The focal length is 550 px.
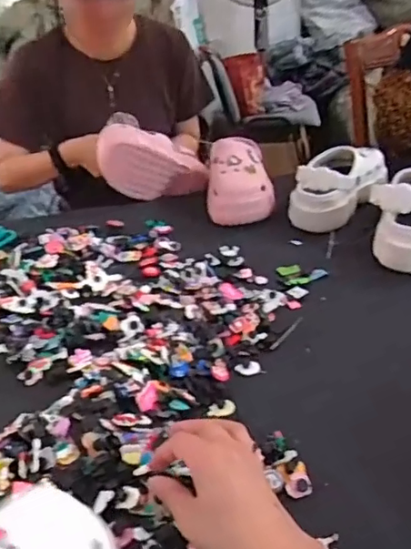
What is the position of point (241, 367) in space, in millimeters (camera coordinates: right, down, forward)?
(41, 106, 626)

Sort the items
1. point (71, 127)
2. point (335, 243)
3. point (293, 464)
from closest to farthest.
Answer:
point (293, 464), point (335, 243), point (71, 127)

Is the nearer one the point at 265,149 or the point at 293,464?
the point at 293,464

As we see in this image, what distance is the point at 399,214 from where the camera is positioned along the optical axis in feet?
2.580

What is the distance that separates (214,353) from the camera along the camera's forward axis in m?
0.637

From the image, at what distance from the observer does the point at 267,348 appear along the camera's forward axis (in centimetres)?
65.6

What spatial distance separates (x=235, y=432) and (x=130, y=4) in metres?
0.791

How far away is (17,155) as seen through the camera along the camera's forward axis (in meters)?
1.132

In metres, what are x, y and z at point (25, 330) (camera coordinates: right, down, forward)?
(-0.228, 0.072, 0.692)

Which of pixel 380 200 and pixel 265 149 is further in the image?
pixel 265 149

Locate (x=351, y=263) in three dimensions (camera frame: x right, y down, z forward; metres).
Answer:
(0.219, -0.016, 0.827)

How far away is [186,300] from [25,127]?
0.675 m

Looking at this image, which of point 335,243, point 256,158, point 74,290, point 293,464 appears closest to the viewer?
point 293,464

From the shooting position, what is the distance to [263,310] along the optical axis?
2.311ft

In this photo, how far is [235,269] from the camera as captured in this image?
827mm

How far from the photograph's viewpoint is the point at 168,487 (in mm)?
404

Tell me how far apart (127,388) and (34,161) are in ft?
2.265

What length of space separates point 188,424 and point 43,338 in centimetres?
29.5

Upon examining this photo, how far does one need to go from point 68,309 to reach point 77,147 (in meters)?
0.452

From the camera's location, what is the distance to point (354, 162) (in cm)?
91.7

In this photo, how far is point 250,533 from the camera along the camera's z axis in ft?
1.135

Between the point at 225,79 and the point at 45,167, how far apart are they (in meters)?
1.411

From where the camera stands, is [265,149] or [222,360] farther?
[265,149]
